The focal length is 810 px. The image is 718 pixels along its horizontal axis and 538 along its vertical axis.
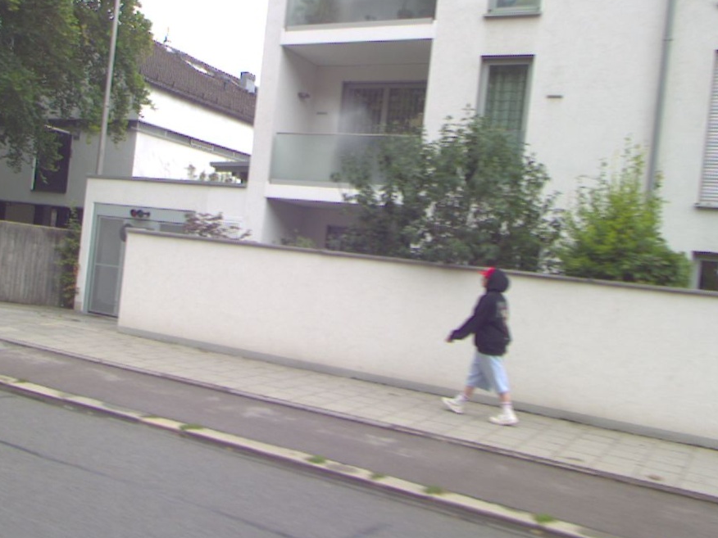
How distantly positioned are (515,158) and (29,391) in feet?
22.5

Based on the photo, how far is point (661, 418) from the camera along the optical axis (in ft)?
30.4

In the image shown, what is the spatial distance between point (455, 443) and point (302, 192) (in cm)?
834

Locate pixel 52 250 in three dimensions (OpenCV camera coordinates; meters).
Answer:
(-6.95, -0.40, 17.78)

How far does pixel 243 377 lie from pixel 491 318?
10.3 feet

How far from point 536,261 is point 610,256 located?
164 cm

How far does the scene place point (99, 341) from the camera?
448 inches

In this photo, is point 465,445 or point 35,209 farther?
point 35,209

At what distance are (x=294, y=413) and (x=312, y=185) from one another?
24.8 feet

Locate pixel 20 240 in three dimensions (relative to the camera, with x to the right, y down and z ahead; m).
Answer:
(-7.36, -0.60, 16.97)

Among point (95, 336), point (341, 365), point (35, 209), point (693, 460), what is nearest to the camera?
point (693, 460)

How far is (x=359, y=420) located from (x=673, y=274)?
13.3 feet

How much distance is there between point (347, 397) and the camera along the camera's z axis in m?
9.37

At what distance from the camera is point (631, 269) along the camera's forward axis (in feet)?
31.6

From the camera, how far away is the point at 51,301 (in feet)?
58.8

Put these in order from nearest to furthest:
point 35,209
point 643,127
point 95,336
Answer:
point 95,336, point 643,127, point 35,209

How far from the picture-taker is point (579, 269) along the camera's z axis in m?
10.00

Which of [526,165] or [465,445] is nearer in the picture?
[465,445]

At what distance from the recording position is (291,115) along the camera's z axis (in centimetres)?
1629

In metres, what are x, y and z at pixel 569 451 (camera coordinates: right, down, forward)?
(1.99, 1.69, 7.94)

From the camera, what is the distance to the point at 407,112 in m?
16.7

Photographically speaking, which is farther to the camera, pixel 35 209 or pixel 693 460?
pixel 35 209

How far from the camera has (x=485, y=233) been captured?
38.0 ft
